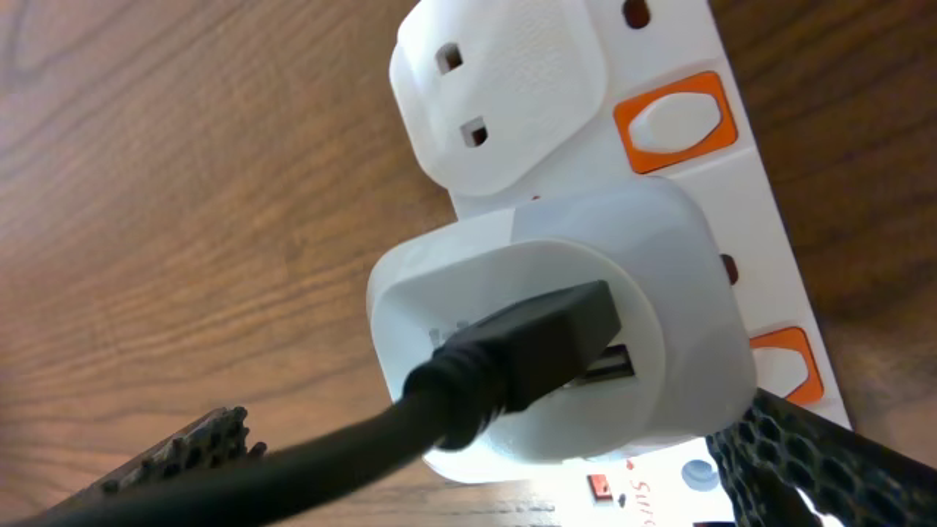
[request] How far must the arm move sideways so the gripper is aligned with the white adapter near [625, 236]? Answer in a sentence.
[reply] For the fingers to line up with the white adapter near [625, 236], the hand should shift 1.0 in right.
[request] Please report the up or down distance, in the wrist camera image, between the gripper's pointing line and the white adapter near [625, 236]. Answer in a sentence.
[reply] In the eye-in-hand camera, the up/down gap between the gripper's aim and the white adapter near [625, 236] is 1.8 in up.
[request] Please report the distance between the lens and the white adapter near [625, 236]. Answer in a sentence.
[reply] The z-distance from the camera to the white adapter near [625, 236] is 2.8 in.
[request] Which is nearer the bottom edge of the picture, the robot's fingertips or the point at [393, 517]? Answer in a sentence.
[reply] The point at [393, 517] is closer to the bottom edge than the robot's fingertips.
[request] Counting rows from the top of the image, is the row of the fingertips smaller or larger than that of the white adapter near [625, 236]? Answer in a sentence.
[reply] The row number is larger for the fingertips.
